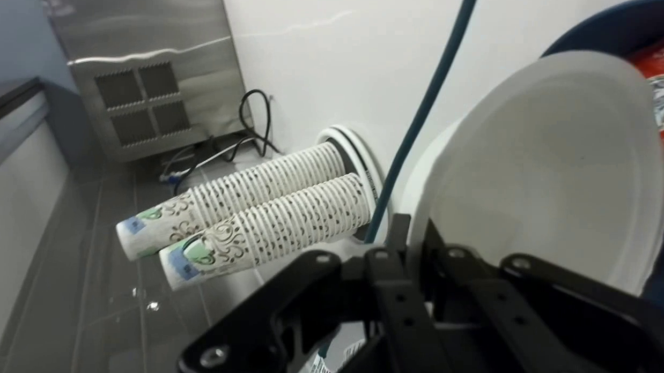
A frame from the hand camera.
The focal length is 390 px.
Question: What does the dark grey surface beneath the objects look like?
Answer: Dark tiles or planks with seams

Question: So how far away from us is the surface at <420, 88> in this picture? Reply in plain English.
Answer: It's about 47.1 cm away.

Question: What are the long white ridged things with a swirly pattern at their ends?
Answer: Stacks of paper cups

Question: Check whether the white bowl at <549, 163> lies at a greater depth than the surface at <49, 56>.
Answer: No

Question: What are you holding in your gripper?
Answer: A white bowl

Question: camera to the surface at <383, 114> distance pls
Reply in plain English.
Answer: The depth is 56.8 cm.

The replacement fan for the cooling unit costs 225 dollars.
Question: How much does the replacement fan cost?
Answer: 225 dollars

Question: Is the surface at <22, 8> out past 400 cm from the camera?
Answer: No

